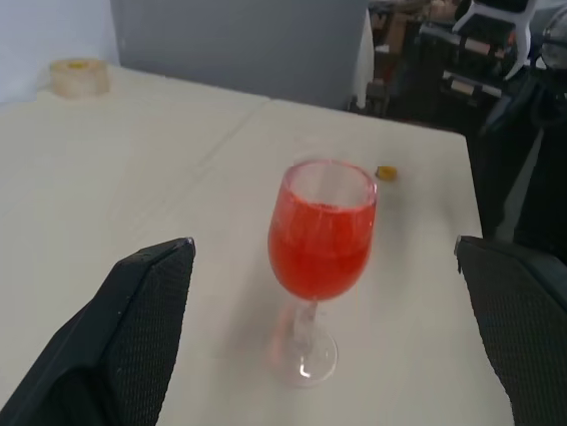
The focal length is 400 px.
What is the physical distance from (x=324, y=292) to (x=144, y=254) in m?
0.172

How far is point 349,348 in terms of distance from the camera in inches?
12.73

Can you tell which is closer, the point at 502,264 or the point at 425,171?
the point at 502,264

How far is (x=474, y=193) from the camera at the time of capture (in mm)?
571

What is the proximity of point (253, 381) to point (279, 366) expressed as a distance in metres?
0.023

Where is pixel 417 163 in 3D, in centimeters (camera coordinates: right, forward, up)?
(20.4, 59.8, 7.6)

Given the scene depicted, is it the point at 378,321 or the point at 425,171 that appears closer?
the point at 378,321

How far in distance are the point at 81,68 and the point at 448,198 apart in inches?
25.59

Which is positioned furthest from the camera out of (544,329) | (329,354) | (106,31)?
(106,31)

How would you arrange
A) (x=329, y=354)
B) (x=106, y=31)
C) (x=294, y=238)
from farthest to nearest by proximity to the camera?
(x=106, y=31)
(x=329, y=354)
(x=294, y=238)

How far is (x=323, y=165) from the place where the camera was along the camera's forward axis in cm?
23.3

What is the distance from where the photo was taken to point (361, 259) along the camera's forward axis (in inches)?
9.40

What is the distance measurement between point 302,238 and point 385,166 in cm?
36.7

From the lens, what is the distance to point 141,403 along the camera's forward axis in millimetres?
71

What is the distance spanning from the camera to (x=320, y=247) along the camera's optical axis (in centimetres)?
22.0

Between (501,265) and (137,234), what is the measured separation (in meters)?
0.384

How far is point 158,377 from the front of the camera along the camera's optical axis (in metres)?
0.079

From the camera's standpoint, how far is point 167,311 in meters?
0.085

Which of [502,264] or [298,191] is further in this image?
[298,191]

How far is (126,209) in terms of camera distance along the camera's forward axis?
0.439m

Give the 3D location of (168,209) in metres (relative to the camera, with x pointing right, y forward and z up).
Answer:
(-0.128, 0.447, 0.004)

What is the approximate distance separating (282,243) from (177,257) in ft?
0.466

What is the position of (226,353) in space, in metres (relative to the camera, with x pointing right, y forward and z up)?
(-0.044, 0.313, -0.110)
